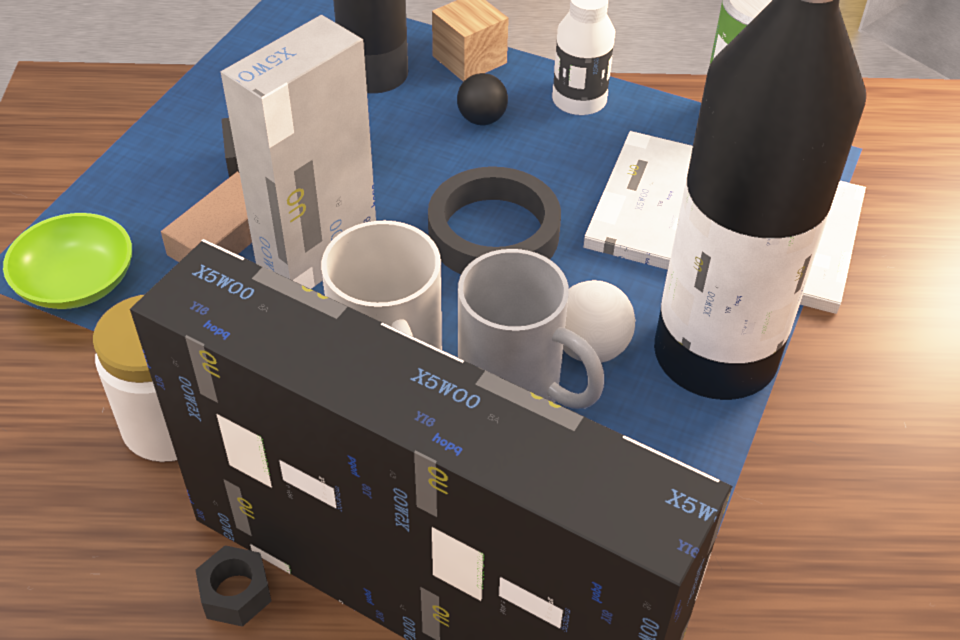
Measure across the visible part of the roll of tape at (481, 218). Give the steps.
True span ≈ 10.2 cm
Opposite edges: (428, 228), (559, 205)
Apparent span = sqrt((559 - 428)^2 + (228 - 205)^2) = 133 px
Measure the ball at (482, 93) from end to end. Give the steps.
True span ≈ 4.1 cm
Opposite edges: (482, 73), (482, 124)
Apparent span = 124 - 73 = 51 px
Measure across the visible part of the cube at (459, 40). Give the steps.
True span ≈ 6.6 cm
Opposite edges: (432, 40), (507, 40)
Apparent span = 507 - 432 = 75 px
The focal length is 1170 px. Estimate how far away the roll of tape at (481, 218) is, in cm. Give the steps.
Distance = focal length * true span / apparent span = 1170 * 10.2 / 133 = 89.7 cm
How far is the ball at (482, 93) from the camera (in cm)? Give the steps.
Distance = focal length * true span / apparent span = 1170 * 4.1 / 51 = 94.1 cm
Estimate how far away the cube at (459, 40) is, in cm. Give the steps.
Distance = focal length * true span / apparent span = 1170 * 6.6 / 75 = 103.0 cm
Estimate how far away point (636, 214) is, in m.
0.90
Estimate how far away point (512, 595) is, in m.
0.57
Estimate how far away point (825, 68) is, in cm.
61.4
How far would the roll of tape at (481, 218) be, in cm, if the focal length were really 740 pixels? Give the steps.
Distance = focal length * true span / apparent span = 740 * 10.2 / 133 = 56.8 cm
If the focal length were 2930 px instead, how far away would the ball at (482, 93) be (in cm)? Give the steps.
Distance = focal length * true span / apparent span = 2930 * 4.1 / 51 = 235.5 cm
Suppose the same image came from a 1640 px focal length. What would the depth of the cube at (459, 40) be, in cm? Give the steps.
Distance = focal length * true span / apparent span = 1640 * 6.6 / 75 = 144.3 cm
